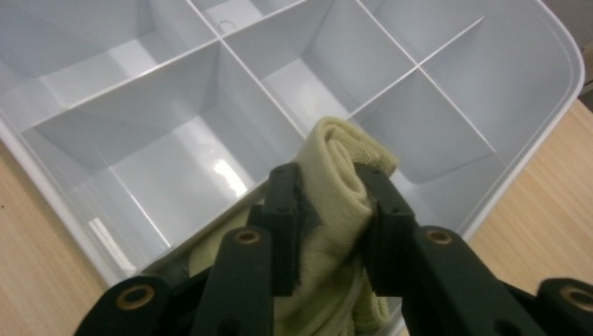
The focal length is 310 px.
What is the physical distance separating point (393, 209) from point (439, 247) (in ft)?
0.046

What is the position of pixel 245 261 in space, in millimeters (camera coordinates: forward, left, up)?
(60, 10, -18)

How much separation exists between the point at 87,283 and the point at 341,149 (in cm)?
13.0

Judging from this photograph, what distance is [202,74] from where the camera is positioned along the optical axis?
14.2cm

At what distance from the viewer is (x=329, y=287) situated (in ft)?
0.287

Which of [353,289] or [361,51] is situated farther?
[361,51]

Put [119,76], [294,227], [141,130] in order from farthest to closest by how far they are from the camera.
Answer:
[119,76], [141,130], [294,227]

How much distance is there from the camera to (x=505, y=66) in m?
0.190

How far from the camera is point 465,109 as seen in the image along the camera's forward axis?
0.723ft

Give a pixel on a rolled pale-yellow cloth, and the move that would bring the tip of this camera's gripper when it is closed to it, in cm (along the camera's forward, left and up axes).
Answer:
(336,174), offset (-2.8, -0.2, 0.5)

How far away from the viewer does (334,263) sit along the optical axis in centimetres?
8.3

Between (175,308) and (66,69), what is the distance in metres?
0.165

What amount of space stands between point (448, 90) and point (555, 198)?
11.7cm

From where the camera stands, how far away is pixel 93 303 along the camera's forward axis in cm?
13.5

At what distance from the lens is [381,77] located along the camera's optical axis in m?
0.177

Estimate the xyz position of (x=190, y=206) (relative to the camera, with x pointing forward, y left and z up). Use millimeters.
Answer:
(158, 54, -20)

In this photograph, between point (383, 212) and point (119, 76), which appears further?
point (119, 76)

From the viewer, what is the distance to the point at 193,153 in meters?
0.167
